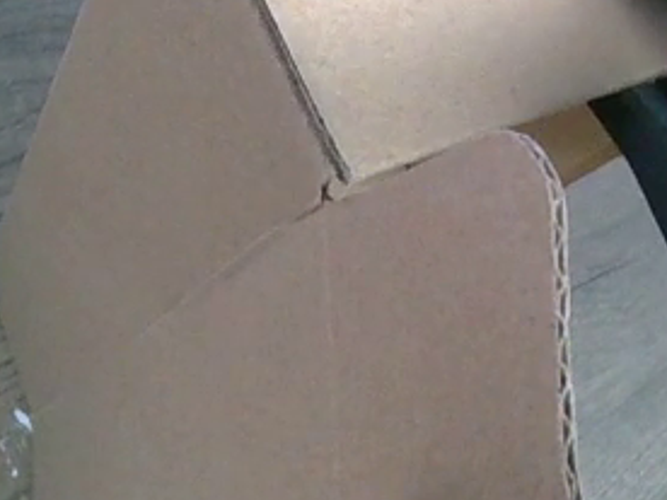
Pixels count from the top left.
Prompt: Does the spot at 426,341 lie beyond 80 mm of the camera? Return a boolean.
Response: true

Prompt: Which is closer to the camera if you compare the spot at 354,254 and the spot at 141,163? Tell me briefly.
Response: Pretty sure it's the spot at 354,254.

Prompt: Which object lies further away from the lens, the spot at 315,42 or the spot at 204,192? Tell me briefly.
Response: I think the spot at 204,192.

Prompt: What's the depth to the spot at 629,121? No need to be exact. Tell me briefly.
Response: Its depth is about 161 mm.

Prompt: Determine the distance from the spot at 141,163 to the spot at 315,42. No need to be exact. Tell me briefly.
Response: About 63 mm, straight-line.

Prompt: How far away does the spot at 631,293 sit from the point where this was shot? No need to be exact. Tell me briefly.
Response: 482 mm, roughly.

